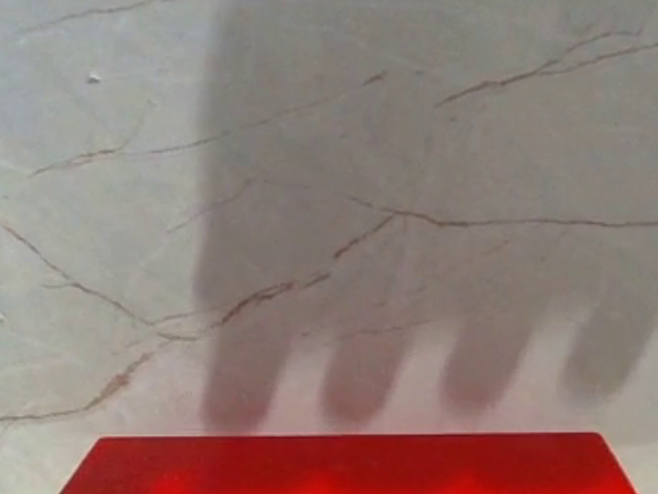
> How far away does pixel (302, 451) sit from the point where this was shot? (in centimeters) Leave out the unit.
9.6
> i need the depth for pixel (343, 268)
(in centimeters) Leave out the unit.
10.5
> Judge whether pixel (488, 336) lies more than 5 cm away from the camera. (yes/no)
Yes
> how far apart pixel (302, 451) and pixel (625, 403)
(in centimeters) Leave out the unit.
4.7
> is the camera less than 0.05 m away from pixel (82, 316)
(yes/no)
No
